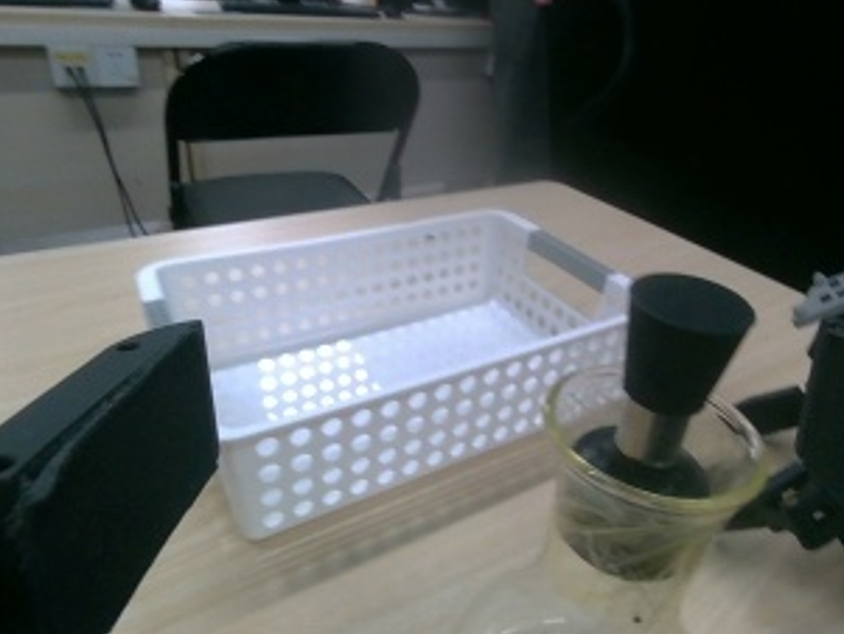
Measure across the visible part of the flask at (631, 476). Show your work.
True span ≈ 4.2 cm
Opposite edges: (550, 445), (730, 515)
Span in pixels = √((730 − 550)² + (515 − 445)²) = 193 px
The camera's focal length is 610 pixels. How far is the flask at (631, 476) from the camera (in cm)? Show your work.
Distance = focal length × true span / span in pixels = 610 × 4.2 / 193 = 13.3 cm
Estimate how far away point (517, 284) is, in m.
0.461
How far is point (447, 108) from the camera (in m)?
1.958
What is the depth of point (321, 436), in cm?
26.1
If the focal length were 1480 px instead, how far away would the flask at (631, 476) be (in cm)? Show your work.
Distance = focal length × true span / span in pixels = 1480 × 4.2 / 193 = 32.2 cm
